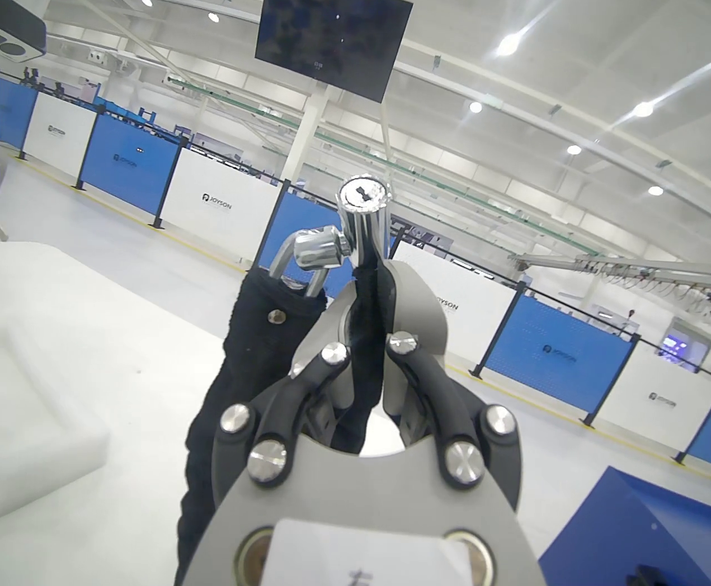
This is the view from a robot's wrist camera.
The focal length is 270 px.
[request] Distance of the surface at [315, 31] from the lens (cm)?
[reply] Around 268.4 cm.
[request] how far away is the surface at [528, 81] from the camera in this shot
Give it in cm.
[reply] Around 327.8 cm.
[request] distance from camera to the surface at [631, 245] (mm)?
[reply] Around 4245 mm.
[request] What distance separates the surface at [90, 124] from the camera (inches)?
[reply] Around 128.3 in.
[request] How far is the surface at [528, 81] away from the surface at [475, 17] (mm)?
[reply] Around 1138 mm.
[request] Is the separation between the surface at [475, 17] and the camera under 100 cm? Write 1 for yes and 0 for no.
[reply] 0
